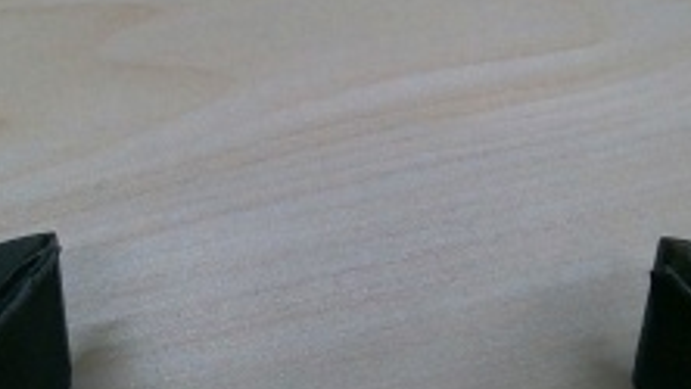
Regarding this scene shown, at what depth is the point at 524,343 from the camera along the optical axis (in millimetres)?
136

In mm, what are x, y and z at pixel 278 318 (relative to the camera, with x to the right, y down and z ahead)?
(-14, 25, 135)

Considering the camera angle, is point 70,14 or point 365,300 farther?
point 70,14

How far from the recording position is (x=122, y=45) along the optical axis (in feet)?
0.55

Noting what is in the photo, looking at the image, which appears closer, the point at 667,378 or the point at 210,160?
the point at 667,378

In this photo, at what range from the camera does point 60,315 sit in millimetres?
94

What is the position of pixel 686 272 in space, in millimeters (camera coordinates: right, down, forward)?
(45, 11, 93)

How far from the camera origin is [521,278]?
5.64 inches

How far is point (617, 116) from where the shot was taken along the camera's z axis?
16.7cm

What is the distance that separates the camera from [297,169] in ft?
0.50

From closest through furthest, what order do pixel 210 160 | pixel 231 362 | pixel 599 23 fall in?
pixel 231 362 < pixel 210 160 < pixel 599 23

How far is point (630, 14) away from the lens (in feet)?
0.60

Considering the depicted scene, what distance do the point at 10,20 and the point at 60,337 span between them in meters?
0.11

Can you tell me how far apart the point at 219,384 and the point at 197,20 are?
9.5 centimetres

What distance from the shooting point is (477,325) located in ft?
0.45

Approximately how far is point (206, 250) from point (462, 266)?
0.177ft

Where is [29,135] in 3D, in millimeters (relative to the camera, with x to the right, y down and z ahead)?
(-73, -14, 153)

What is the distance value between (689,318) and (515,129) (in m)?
0.08

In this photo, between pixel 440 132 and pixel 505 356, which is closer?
pixel 505 356

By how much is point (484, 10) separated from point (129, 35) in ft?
0.30

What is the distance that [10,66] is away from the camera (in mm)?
162

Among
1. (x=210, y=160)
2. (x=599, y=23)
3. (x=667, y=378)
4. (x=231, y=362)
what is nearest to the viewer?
(x=667, y=378)

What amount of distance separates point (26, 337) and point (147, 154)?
0.07 metres
